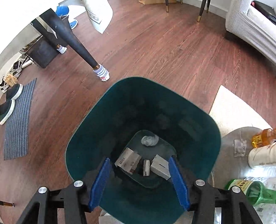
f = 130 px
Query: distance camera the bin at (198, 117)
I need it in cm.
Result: Roughly 21.5 cm.
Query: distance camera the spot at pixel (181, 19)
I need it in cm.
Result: Roughly 81.3 cm.
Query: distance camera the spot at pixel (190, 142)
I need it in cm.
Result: Roughly 30.5 cm.
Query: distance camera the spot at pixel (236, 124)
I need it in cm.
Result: Roughly 44.3 cm.
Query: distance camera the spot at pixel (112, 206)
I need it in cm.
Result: Roughly 17.1 cm.
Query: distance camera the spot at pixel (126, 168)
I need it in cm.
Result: Roughly 40.6 cm.
